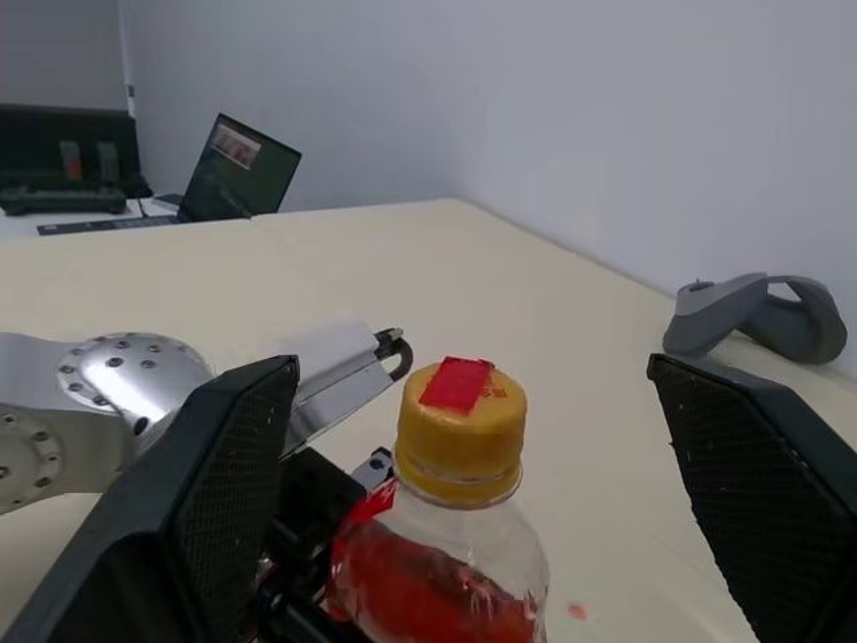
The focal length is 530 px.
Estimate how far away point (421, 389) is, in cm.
11.1
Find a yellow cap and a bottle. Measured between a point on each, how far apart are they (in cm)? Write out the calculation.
Yellow cap: pixel (459, 456), depth ≈ 10.4 cm
Bottle: pixel (438, 561), depth ≈ 11.5 cm
Offset in the image plane ≈ 2.6 cm
Depth offset = 11.5 − 10.4 = 1.1 cm
Straight-line distance = √(offset in the image plane² + depth offset²) = √(2.6² + 1.1²) = 2.8 cm
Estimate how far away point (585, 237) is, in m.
0.76
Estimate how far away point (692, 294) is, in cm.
56.4
